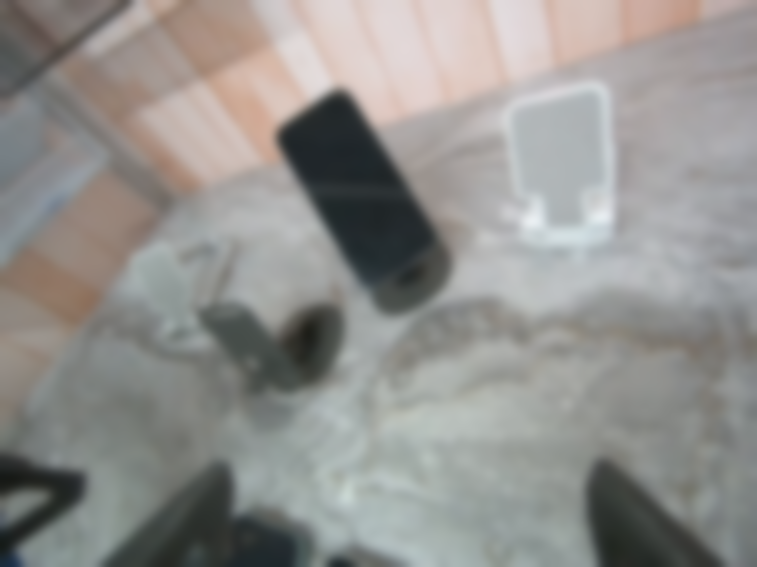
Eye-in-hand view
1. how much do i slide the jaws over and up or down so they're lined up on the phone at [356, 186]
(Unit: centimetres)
3.7 to the left, 0.5 up
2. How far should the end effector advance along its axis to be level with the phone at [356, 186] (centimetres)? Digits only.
23.0
